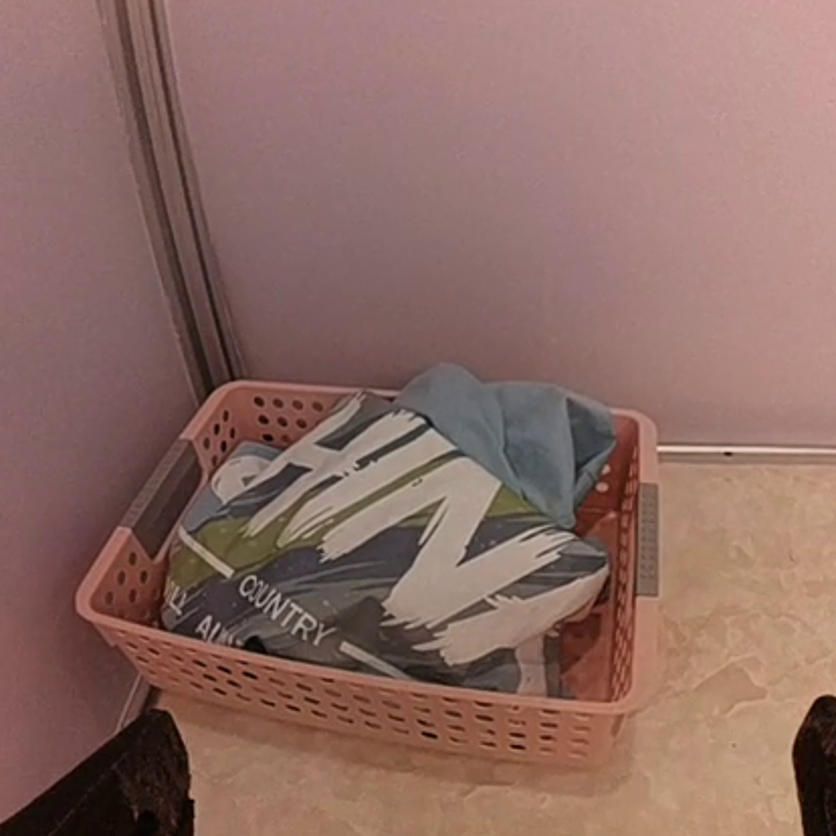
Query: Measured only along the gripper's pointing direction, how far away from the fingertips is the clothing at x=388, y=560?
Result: 19.8 cm
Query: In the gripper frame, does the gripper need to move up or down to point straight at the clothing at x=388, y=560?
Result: Down
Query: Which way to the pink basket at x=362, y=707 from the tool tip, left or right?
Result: Left
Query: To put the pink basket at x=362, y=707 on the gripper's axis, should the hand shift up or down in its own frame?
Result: Down
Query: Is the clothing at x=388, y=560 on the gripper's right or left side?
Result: Left
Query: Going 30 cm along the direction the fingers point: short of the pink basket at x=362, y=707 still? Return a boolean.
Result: False
